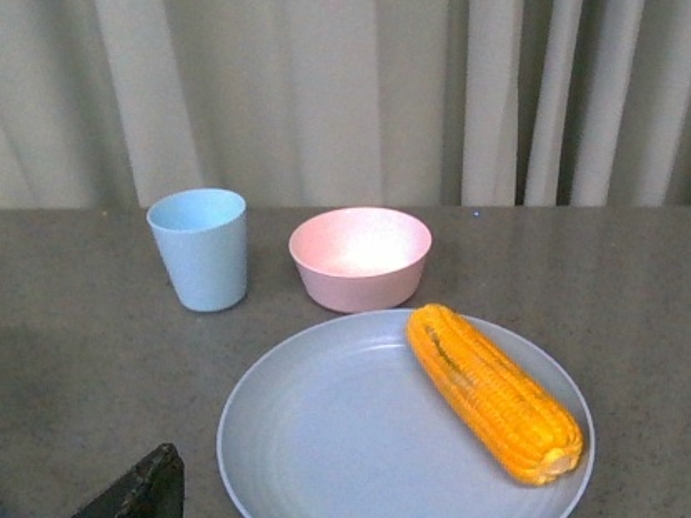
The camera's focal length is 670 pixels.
Prompt: Reading the photo left to right like a line of English text, do you come to the corn before or after the photo's centre?
Response: after

Prompt: If a hook dragged the corn horizontally until it reached the nearer side edge of the picture, would it move left or right?
Response: right

